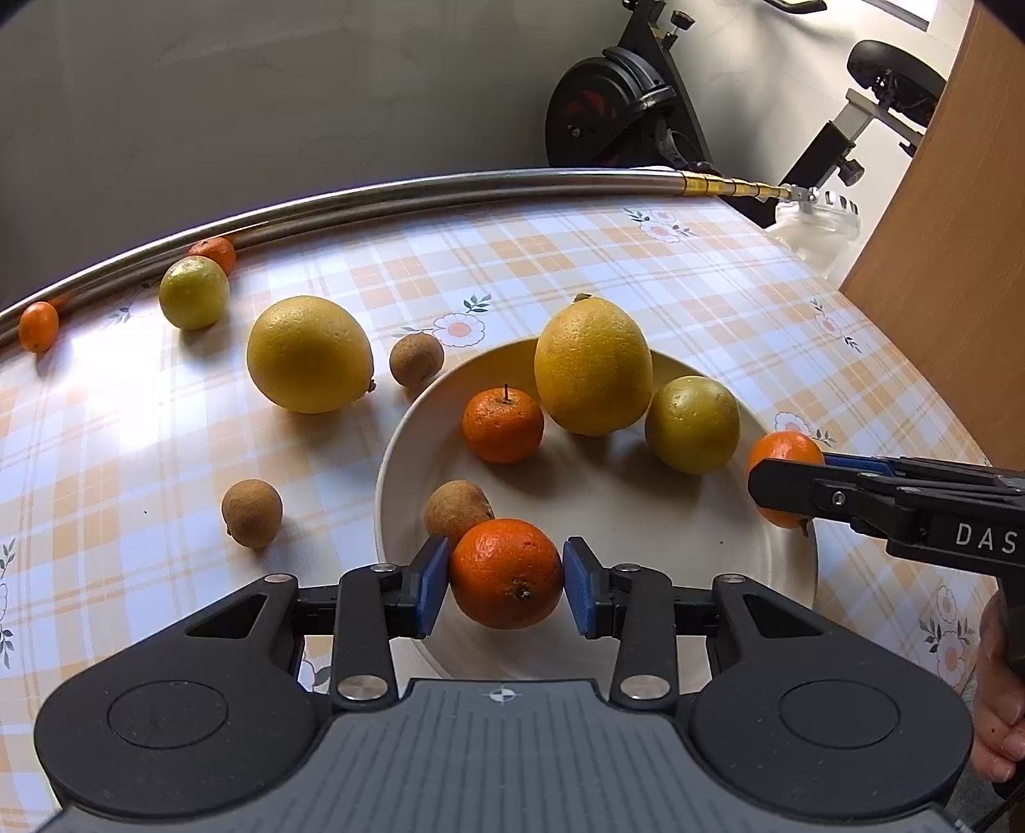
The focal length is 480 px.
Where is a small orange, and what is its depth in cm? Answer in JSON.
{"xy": [503, 423], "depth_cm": 20.4}
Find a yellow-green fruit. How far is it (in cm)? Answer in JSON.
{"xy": [307, 354], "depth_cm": 19.3}
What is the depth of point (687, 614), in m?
0.093
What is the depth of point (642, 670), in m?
0.064
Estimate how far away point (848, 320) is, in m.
0.366
